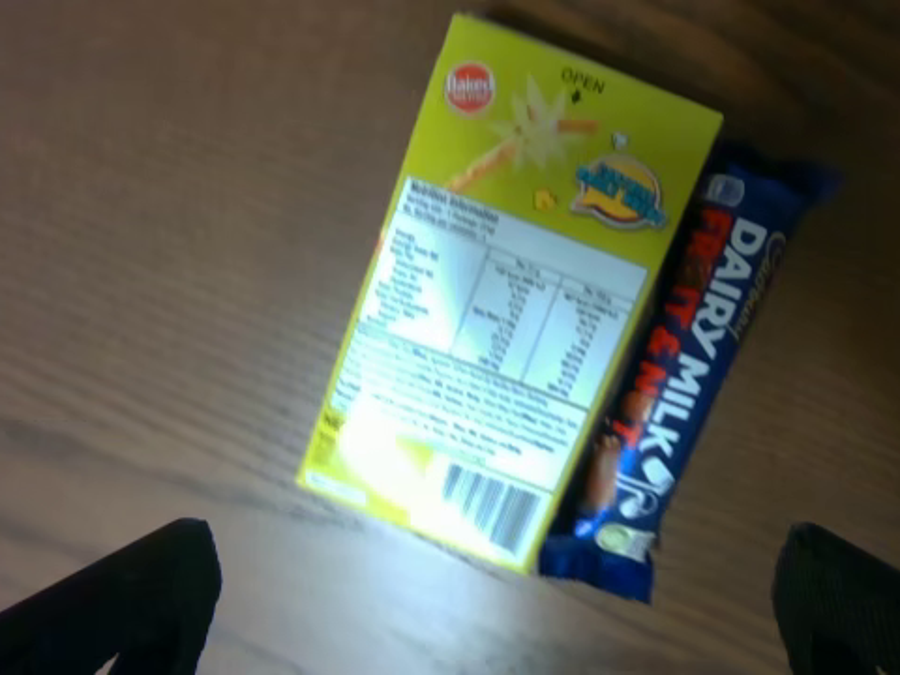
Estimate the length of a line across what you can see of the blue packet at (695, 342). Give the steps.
Actual size: about 14.2 cm
Endpoints: (587, 582), (776, 163)
Size in pixels = sqrt((776 - 587)^2 + (582 - 163)^2) = 460 px
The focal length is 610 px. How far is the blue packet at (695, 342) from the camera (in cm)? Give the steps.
Depth = focal length * actual size / size in pixels = 610 * 14.2 / 460 = 18.8 cm
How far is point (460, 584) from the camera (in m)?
0.222
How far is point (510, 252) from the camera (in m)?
0.177
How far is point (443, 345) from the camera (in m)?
0.183
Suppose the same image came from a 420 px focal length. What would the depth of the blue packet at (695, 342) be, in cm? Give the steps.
Depth = focal length * actual size / size in pixels = 420 * 14.2 / 460 = 13.0 cm
